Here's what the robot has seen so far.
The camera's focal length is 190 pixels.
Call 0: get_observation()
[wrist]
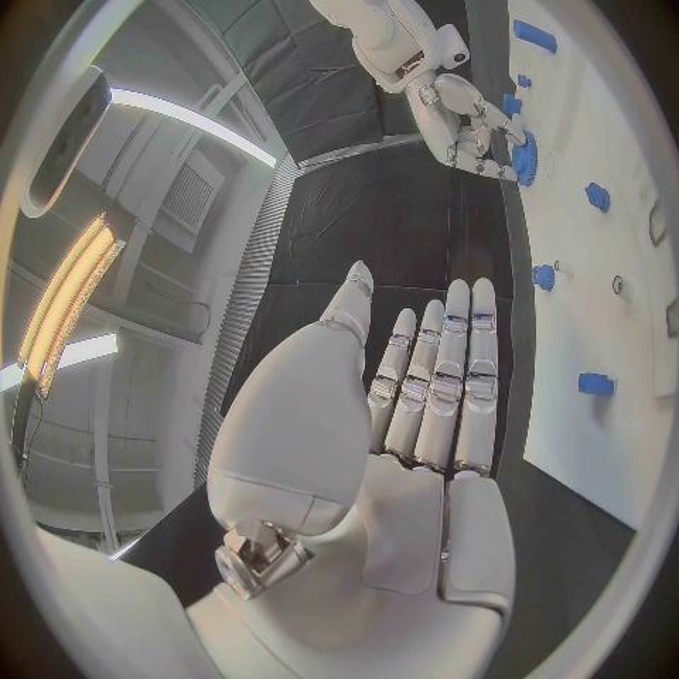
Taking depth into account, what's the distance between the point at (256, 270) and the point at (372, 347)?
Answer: 100.2 centimetres
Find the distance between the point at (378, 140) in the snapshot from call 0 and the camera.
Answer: 98.3 centimetres
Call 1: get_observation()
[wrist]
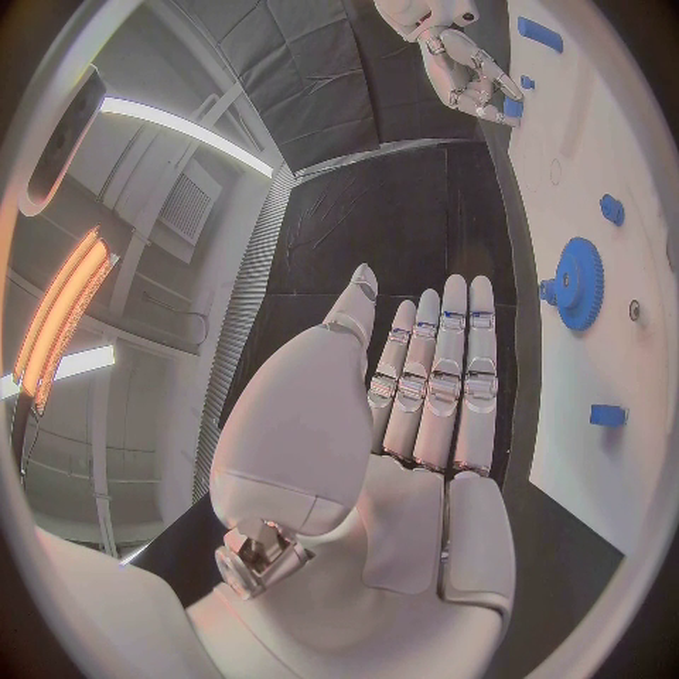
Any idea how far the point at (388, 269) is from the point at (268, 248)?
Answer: 93.5 centimetres
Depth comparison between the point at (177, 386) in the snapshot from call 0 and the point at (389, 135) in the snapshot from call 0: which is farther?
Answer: the point at (177, 386) in the snapshot from call 0
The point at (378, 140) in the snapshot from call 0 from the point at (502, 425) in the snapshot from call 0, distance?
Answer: 138.5 centimetres
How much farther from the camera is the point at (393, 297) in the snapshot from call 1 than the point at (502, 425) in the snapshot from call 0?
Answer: 28.2 centimetres
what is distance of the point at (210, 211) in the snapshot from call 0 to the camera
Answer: 151.5 centimetres
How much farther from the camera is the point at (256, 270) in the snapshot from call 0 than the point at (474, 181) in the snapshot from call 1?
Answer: 64.8 centimetres
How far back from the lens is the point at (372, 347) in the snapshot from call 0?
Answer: 76.1 centimetres
